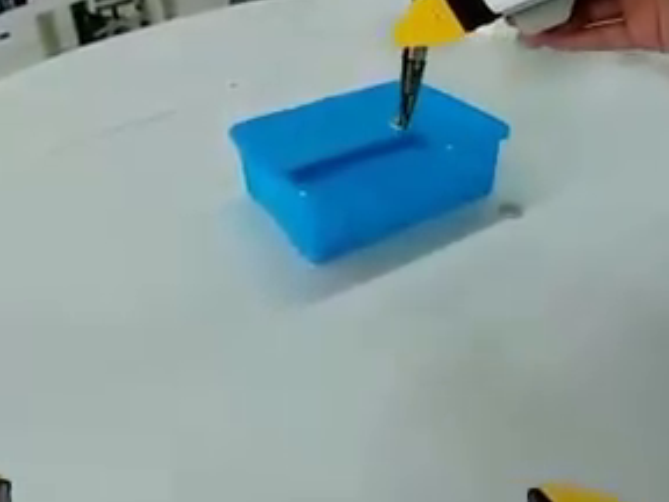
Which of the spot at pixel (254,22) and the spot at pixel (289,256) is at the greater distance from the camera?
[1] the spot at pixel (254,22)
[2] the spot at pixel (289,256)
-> 1
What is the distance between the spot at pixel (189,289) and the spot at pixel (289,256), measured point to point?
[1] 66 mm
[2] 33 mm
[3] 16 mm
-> 1
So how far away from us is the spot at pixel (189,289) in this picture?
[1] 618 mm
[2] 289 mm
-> 2
